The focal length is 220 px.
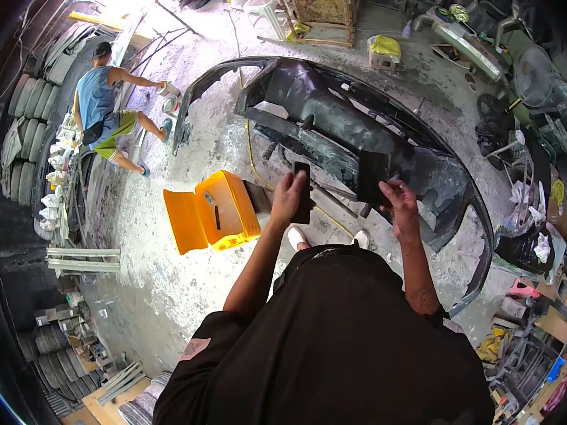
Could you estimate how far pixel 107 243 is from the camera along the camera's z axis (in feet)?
8.118

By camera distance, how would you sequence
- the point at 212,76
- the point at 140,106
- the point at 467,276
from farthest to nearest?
the point at 140,106
the point at 467,276
the point at 212,76

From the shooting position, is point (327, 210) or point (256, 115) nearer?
point (256, 115)

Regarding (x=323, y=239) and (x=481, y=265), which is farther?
(x=323, y=239)

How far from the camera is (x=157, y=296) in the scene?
2.019 metres

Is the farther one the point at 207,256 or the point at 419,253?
the point at 207,256

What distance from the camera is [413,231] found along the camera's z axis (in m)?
0.388

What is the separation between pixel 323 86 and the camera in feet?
2.034

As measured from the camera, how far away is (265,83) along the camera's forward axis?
71.2 cm

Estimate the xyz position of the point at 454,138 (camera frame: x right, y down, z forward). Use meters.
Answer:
(1.300, -0.577, 1.204)

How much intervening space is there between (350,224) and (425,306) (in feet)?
3.516

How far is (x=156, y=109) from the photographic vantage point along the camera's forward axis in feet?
6.946

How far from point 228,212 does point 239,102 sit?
2.184 ft

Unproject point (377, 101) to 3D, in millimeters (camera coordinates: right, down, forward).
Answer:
(315, -375, 614)

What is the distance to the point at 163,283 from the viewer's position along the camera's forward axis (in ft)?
6.479

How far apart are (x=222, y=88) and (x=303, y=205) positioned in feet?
6.062

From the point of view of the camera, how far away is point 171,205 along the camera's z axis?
1.009 m

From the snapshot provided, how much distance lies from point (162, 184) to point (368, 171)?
2113mm

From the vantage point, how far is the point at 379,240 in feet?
4.404

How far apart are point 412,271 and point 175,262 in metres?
2.052

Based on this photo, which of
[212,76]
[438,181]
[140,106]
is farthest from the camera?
[140,106]

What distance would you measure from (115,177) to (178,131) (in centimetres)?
214.5

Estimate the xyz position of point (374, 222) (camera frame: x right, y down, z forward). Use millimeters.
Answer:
(600, 62, 1347)
